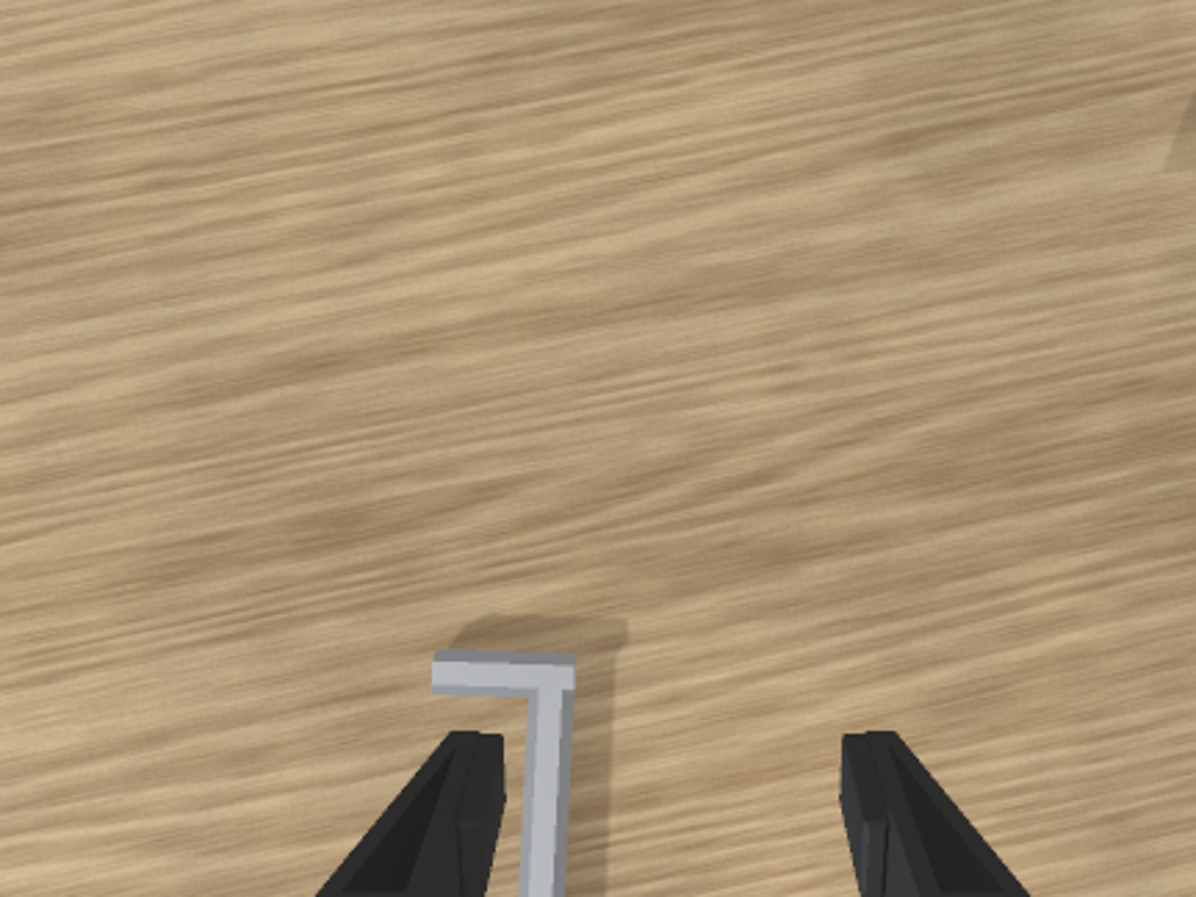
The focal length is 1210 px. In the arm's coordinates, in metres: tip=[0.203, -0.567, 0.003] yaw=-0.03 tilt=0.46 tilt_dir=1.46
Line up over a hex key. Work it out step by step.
Hex key: pixel (541, 809)
Going straight down, the gripper lands at: (653, 704)
Offset right in the picture ≈ -0.019 m
Offset up in the picture ≈ -0.017 m
Picture right, in the arm's axes = (cos(yaw), sin(yaw)) = (cos(-0.03), sin(-0.03)) = (1.000, -0.030)
Picture up, in the arm's axes = (-sin(yaw), cos(yaw)) = (0.030, 1.000)
Move = offset right × picture right + offset up × picture up = -0.019 × (1.000, -0.030) + (-0.017) × (0.030, 1.000) = (-0.020, -0.016) m
Target = tip + move = (0.203, -0.567) + (-0.020, -0.016) = (0.183, -0.583) m
Distance to move = √((-0.020)² + (-0.016)²) = 0.026 m
Lined up before moving (within 0.02 m)? 0.026 ≥ 0.02, so no
